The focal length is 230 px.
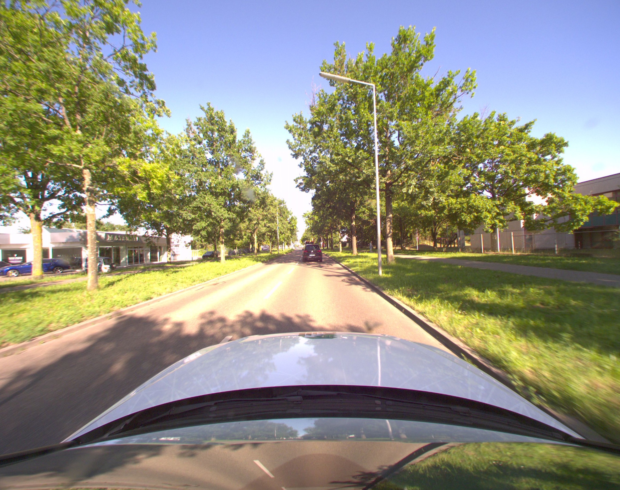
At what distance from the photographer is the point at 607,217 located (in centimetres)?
2566

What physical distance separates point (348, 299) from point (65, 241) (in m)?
36.4

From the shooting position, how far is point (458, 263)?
13597 mm

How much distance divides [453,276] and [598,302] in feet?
14.2

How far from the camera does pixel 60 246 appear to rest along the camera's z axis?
2785 centimetres

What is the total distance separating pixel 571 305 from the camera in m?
4.72

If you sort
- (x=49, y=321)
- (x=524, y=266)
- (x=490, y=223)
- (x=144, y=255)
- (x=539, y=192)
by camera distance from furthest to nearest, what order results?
(x=144, y=255) > (x=539, y=192) > (x=490, y=223) > (x=524, y=266) > (x=49, y=321)

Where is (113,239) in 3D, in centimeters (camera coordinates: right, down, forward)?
(-2635, -51, 3042)

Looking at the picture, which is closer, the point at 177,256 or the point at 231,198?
the point at 231,198

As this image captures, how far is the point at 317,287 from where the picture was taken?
8548 mm

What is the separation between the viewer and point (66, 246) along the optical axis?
28.0 metres

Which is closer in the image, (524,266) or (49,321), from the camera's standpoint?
(49,321)

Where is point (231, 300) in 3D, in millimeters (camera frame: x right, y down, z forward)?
(-2418, 1649, 6777)

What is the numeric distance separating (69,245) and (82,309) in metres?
32.5

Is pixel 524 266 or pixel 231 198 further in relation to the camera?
pixel 231 198

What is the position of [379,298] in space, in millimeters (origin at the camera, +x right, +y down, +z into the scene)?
(1837, 1548, 6583)

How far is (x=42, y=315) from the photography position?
533cm

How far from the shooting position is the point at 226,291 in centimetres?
847

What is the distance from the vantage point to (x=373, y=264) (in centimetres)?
1441

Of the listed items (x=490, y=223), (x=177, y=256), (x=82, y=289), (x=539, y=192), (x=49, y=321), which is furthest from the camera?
(x=177, y=256)

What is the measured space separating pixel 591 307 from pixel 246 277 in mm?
11608

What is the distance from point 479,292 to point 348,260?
12.4 metres

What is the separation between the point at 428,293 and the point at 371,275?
12.3ft
